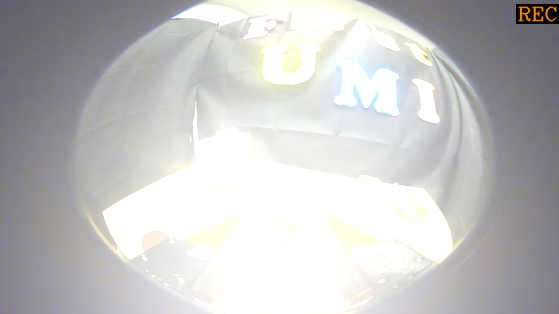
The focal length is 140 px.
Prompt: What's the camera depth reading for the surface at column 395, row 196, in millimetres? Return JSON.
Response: {"estimate_mm": 385}

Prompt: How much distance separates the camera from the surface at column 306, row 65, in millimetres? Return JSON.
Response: {"estimate_mm": 524}

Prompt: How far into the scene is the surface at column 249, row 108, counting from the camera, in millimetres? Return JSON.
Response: {"estimate_mm": 705}

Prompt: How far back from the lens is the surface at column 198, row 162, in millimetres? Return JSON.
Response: {"estimate_mm": 661}

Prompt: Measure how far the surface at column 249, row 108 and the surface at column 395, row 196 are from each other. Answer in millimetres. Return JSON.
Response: {"estimate_mm": 821}

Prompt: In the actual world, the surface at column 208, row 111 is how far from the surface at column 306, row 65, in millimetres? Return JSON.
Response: {"estimate_mm": 693}

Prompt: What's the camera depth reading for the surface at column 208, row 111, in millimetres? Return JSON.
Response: {"estimate_mm": 806}

